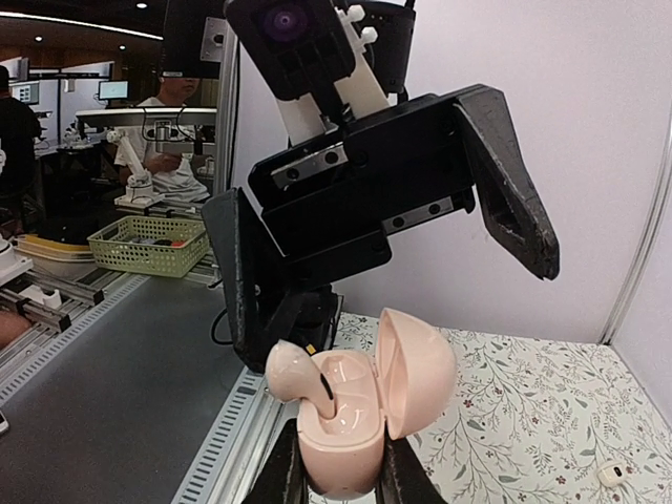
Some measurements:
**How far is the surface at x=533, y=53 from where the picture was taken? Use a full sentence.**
The surface at x=533, y=53 lies at roughly 0.573 metres from the camera.

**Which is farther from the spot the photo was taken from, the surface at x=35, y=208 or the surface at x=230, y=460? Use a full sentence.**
Between the surface at x=35, y=208 and the surface at x=230, y=460, the greater distance from the camera belongs to the surface at x=35, y=208.

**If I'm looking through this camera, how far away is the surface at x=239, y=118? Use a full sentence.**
Seen from the camera, the surface at x=239, y=118 lies at a depth of 0.705 metres.

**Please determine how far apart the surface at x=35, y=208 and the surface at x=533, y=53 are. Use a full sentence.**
distance from the surface at x=35, y=208 to the surface at x=533, y=53 is roughly 3.684 metres

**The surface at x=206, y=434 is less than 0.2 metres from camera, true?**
nope

